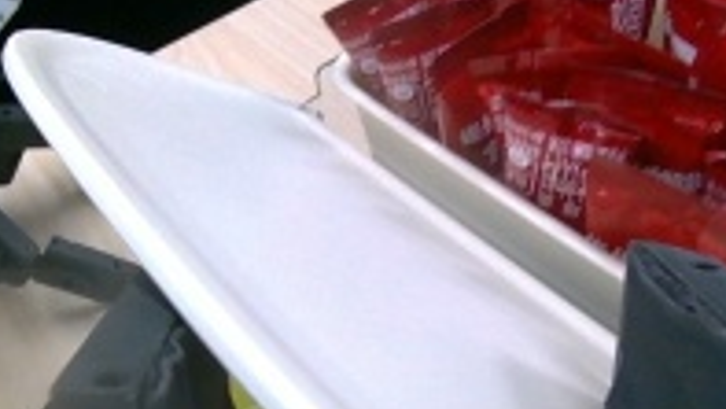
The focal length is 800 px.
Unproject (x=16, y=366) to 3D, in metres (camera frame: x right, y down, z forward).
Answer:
(-0.149, 0.070, 0.340)

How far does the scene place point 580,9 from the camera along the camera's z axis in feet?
0.518

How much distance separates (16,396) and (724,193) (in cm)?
29.4

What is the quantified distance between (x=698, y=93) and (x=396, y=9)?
0.227 ft

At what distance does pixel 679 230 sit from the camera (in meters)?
0.125

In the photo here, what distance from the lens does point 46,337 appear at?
350mm

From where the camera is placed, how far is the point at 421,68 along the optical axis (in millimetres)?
177

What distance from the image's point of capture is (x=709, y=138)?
138 mm

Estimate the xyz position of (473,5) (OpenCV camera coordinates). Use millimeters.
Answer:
(23, -42, 173)

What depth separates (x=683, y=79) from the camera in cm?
14.3

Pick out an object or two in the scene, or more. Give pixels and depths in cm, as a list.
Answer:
- white tray (444, 160): 16.7 cm

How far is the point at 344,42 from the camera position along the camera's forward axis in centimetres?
19.0

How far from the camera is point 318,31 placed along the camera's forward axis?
50.0 centimetres

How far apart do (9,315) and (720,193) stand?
32.6cm
